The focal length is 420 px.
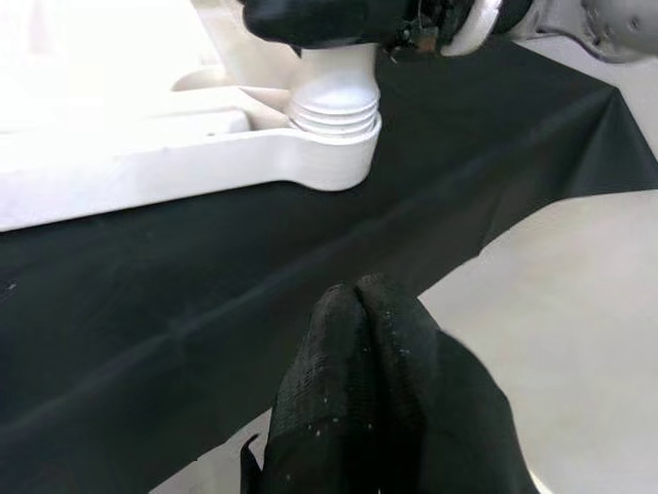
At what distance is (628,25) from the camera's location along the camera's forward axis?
7.54 inches

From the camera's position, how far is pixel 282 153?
24.5cm

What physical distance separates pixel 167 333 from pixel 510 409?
0.176m

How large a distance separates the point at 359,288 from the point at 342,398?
32 millimetres

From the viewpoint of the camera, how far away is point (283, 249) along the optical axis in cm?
23.9

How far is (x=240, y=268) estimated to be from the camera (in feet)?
0.753

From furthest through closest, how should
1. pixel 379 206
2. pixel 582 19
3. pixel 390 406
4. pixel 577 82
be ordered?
pixel 577 82, pixel 379 206, pixel 582 19, pixel 390 406

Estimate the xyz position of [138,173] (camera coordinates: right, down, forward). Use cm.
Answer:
(-10.7, -4.0, 22.9)

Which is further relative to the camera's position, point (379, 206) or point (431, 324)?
point (379, 206)

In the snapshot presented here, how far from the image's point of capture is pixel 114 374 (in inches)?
7.55

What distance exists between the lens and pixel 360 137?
24.4cm

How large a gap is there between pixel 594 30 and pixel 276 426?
0.772ft

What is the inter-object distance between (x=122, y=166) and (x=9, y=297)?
0.085 metres

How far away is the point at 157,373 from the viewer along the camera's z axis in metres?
0.203

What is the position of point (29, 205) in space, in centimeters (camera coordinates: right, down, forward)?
(-15.9, -2.2, 21.9)

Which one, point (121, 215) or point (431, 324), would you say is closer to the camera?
point (431, 324)

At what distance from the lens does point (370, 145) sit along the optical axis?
0.255 metres

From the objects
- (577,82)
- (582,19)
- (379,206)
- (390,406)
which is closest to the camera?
(390,406)

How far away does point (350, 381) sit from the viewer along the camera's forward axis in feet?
0.206

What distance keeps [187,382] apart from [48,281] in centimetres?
8.8

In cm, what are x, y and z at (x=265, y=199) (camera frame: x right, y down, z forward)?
(-4.2, -3.0, 26.0)

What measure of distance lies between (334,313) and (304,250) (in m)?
0.164

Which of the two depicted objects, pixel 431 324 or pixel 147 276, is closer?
pixel 431 324
